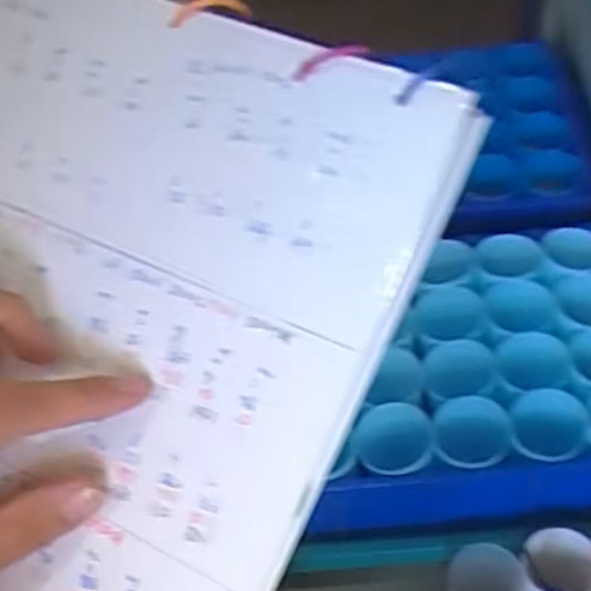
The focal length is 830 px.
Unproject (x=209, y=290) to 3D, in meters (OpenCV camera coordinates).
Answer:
(-0.030, -0.001, 0.298)

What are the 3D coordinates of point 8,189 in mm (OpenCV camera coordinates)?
(-110, -39, 339)

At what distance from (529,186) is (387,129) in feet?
2.193

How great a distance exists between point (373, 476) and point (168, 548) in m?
0.387

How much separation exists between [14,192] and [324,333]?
141mm

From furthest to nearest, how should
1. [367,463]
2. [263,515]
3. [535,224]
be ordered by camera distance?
[535,224] > [367,463] > [263,515]

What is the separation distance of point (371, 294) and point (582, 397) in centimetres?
47.5

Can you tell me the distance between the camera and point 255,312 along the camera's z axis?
11.32 inches

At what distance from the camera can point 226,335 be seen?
29.0 cm

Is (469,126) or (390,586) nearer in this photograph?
(469,126)

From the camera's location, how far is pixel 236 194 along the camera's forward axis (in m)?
0.301

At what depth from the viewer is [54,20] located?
352 mm

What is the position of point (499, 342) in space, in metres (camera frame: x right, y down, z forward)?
(0.181, 0.041, 0.731)

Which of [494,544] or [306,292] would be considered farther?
[494,544]

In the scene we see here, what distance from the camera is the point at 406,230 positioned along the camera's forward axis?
0.277m

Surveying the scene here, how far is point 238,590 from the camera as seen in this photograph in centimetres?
26.9

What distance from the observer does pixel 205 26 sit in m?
0.325

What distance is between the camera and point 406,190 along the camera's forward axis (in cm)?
28.1

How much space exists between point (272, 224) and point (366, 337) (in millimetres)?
52

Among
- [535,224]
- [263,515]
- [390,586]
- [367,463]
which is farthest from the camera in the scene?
[535,224]

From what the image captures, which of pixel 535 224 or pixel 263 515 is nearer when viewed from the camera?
pixel 263 515

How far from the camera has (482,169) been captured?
925 millimetres

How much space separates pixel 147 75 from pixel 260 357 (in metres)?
0.114
